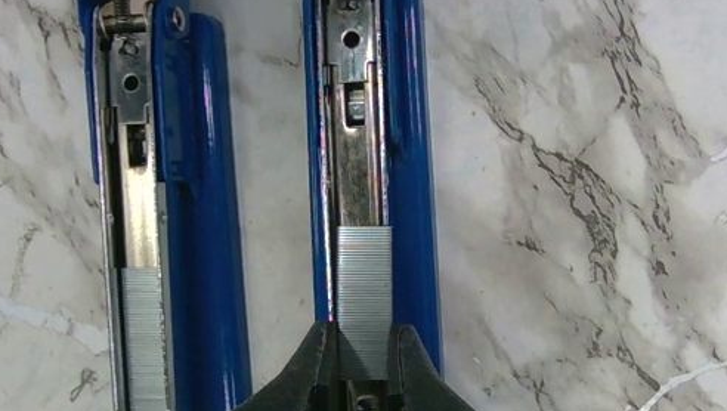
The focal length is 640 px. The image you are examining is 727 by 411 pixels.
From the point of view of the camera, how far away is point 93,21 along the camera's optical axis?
0.546 ft

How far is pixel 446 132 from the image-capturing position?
0.593 feet

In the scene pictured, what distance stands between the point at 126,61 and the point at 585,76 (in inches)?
4.74

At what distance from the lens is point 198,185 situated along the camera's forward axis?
18.1 cm

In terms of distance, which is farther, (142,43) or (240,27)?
(240,27)

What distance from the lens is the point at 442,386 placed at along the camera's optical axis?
10.0cm

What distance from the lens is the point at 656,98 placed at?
17.2 centimetres

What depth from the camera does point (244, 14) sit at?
0.189 meters

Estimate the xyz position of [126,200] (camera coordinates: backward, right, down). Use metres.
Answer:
(-0.168, -0.061, -0.001)

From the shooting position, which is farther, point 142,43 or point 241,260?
point 241,260

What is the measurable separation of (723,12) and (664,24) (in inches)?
0.60

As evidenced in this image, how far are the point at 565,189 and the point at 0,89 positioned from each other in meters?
0.171

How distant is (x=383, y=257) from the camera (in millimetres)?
144

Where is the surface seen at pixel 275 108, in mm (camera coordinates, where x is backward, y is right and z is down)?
(-188, -25, -27)

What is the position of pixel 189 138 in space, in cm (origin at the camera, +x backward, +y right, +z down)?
(-17.7, -4.7, -1.8)

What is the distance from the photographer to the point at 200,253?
0.181m

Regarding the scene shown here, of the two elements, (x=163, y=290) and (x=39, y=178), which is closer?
(x=163, y=290)

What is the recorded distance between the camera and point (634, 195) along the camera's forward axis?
173 mm

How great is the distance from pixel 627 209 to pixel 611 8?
0.178 ft

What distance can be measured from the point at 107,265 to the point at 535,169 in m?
0.116

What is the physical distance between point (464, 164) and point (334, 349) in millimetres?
75
